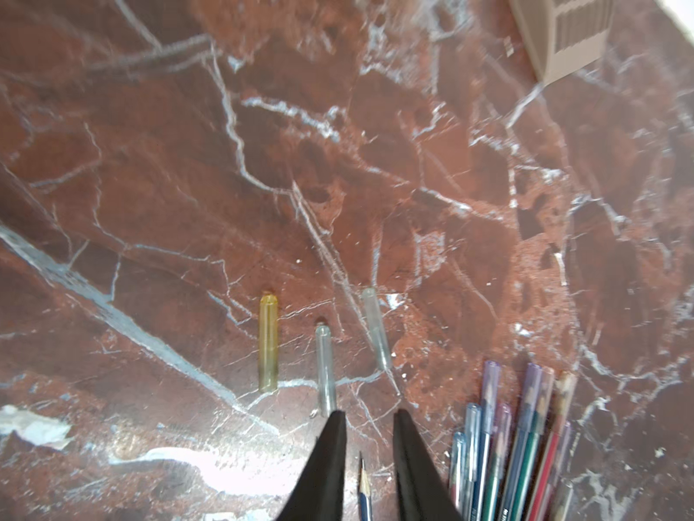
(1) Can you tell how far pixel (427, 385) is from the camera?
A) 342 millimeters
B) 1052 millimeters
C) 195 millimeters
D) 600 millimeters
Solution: C) 195 millimeters
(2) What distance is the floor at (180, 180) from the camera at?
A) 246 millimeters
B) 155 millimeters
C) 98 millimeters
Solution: B) 155 millimeters
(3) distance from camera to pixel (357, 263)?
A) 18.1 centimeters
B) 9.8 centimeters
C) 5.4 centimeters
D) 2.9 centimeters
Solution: A) 18.1 centimeters
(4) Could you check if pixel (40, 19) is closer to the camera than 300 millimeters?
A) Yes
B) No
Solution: A) Yes
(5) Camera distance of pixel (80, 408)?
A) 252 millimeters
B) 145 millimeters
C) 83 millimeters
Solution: B) 145 millimeters
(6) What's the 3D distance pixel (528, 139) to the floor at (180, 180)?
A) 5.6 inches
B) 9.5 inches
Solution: B) 9.5 inches
